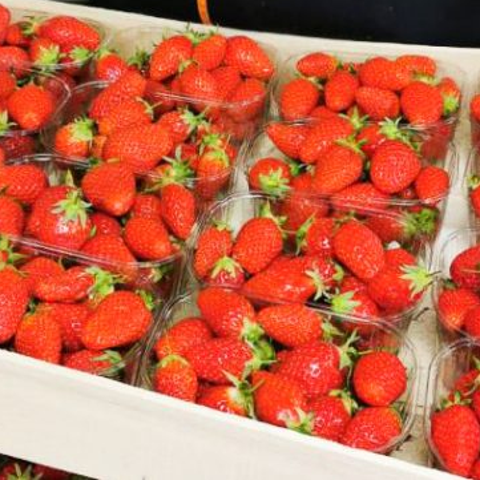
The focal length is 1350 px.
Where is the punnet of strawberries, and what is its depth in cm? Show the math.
Pixel: (286, 367)
Endpoints: (156, 338), (414, 399)
Size in the image = sqrt((414 - 156)**2 + (399 - 338)**2) = 265 px
Actual size ~ 13.9 cm
Distance = focal length * actual size / size in the image = 1350 * 13.9 / 265 = 70.8 cm
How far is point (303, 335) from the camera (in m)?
0.722
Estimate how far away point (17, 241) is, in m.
0.770
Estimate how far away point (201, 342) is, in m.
0.721
